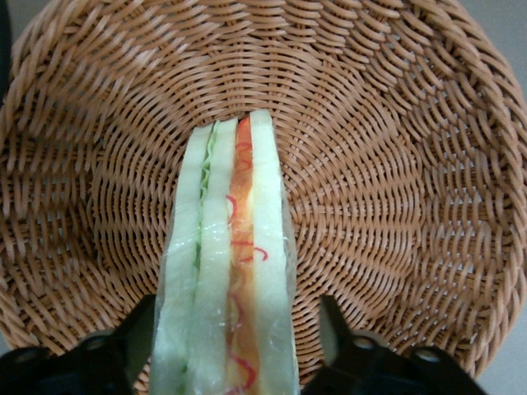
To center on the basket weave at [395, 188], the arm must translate right.
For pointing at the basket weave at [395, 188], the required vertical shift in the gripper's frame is up.
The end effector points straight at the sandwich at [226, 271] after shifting 0.3 cm to the left and 3.2 cm up.
